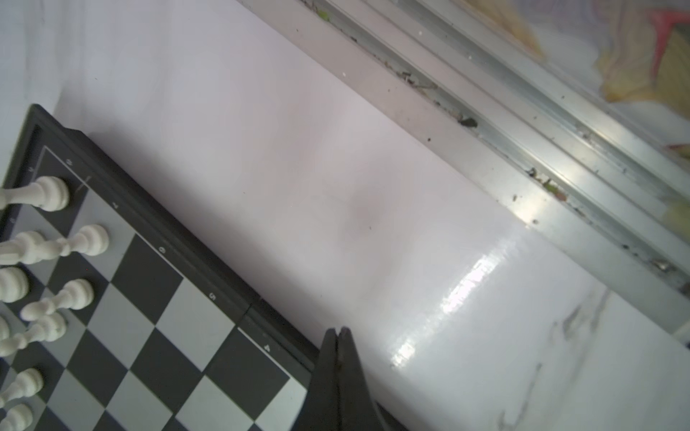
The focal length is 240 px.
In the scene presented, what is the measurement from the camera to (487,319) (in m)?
0.120

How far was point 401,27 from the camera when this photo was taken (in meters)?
0.131

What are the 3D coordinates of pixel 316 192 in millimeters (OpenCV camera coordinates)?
(-11, -6, 129)

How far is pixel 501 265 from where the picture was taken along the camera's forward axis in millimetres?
116

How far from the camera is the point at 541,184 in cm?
12.7

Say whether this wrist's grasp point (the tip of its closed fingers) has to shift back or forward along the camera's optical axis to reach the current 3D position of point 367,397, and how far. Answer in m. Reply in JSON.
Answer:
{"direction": "back", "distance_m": 0.034}

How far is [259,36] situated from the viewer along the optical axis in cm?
12.5

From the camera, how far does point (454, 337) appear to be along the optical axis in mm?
124

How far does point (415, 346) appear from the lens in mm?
129

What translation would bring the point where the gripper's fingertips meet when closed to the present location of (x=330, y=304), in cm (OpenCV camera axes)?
(-0.3, 0.2, 4.1)

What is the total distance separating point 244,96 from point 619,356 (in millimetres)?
217

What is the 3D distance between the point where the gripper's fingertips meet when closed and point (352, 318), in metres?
0.042

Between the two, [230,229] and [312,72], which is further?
[230,229]

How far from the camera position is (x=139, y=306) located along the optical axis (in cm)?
13.5

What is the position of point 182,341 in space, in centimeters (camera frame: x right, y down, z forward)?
(-8.4, 7.1, 13.2)

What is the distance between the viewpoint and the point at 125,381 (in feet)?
0.472

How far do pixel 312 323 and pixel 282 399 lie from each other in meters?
0.036

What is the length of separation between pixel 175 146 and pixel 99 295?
3.65 inches

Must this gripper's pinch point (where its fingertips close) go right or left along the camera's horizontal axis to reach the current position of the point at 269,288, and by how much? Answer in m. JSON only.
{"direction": "left", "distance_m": 0.039}

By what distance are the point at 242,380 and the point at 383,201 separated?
0.116 metres

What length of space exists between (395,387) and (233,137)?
0.519 ft

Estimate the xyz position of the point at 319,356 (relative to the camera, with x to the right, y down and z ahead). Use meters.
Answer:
(-0.005, 0.045, 0.076)

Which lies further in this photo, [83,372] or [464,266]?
[83,372]

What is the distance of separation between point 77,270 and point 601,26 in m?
0.291
